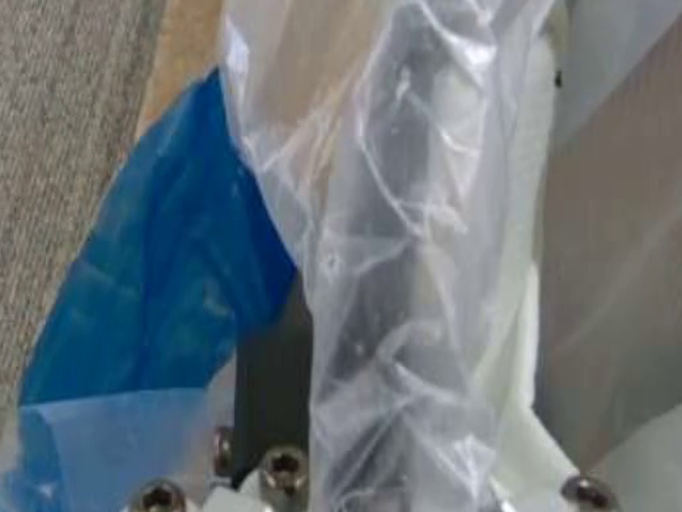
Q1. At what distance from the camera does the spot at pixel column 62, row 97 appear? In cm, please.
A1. Maybe 52 centimeters.

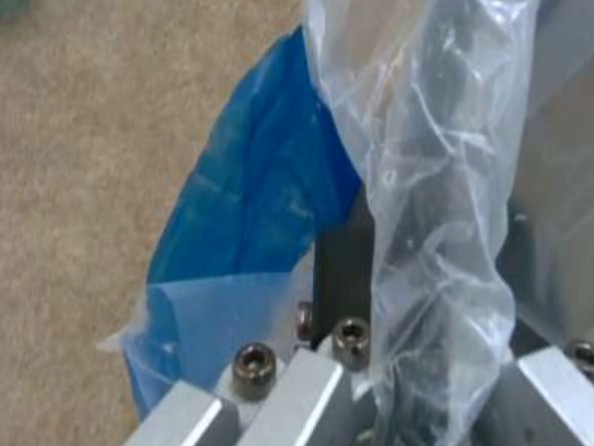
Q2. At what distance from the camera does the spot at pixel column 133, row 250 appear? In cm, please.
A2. Maybe 48 centimeters.

